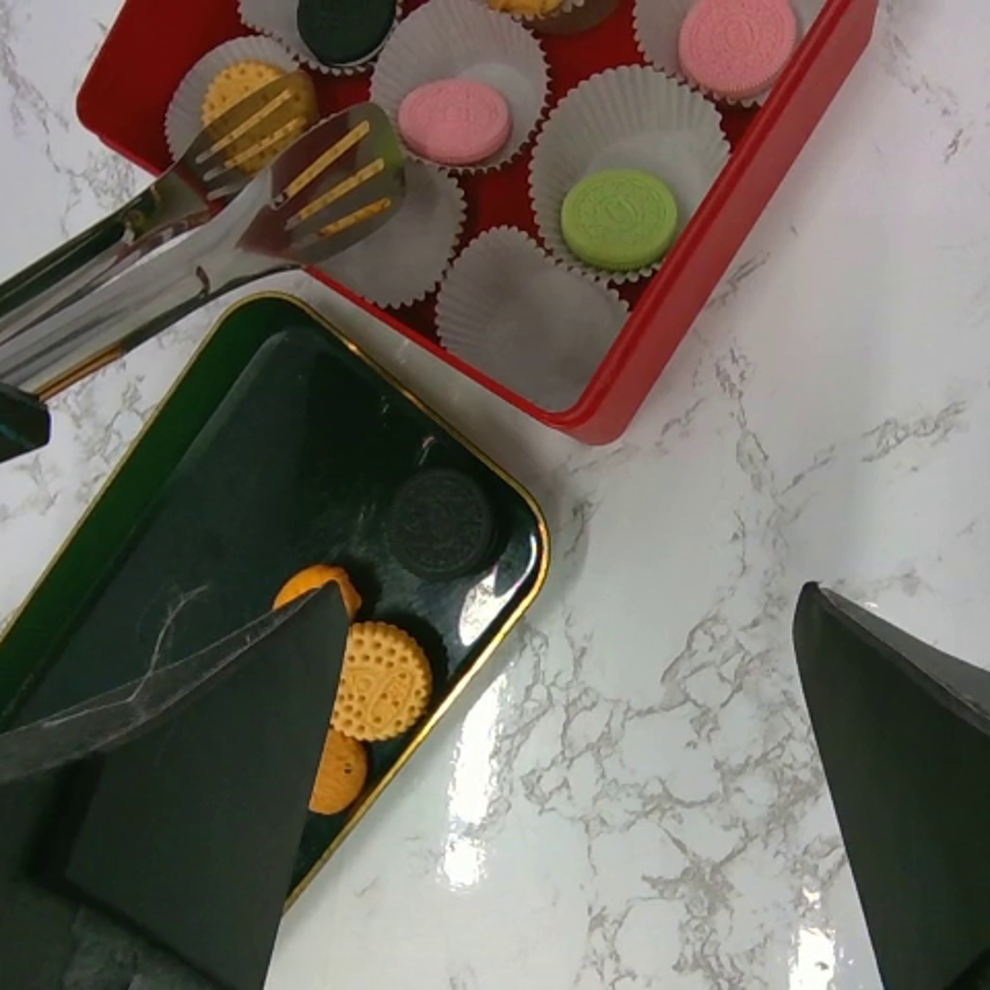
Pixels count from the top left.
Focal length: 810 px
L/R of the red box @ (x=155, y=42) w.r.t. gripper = left
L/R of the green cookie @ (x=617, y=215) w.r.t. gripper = right
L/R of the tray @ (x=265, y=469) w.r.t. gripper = left
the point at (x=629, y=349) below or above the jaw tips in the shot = above
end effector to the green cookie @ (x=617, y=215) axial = 7.7 inches
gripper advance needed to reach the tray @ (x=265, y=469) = 6.3 inches
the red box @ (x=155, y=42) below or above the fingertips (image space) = above
